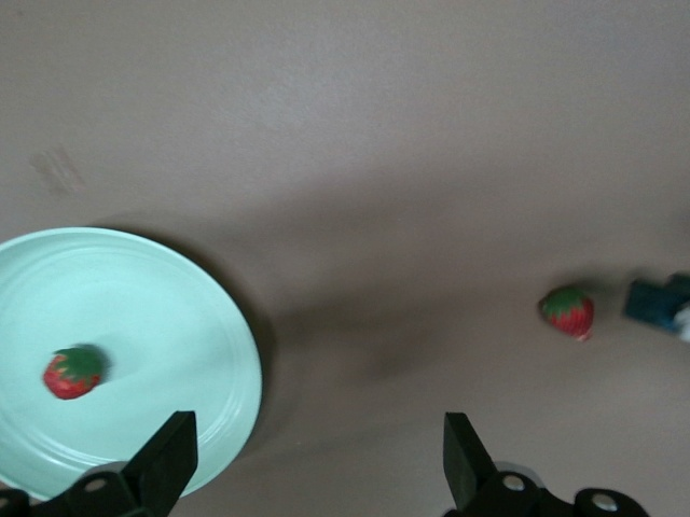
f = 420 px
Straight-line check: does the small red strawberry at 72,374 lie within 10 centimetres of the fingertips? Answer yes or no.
no
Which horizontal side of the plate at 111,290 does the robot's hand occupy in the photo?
right
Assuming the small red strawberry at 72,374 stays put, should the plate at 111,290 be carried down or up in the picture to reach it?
down
